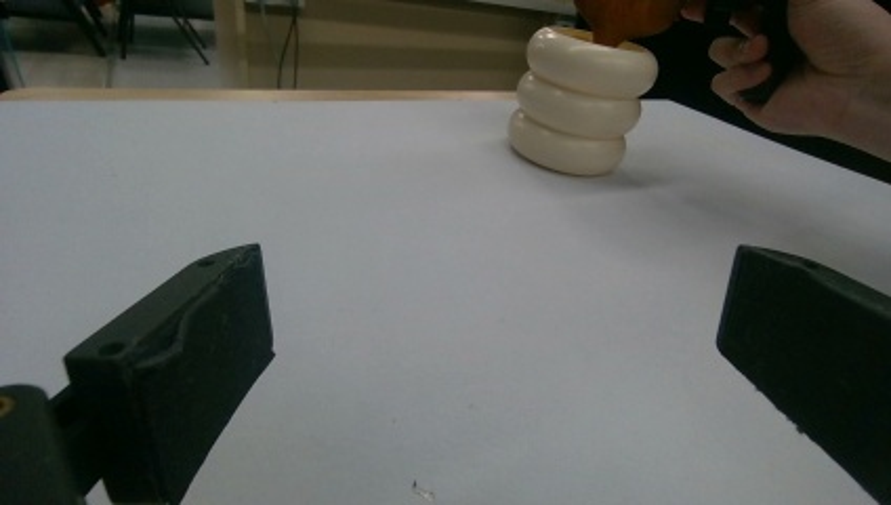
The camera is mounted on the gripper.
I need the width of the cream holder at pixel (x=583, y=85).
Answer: About 0.098m
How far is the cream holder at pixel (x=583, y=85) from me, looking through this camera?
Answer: About 0.339m
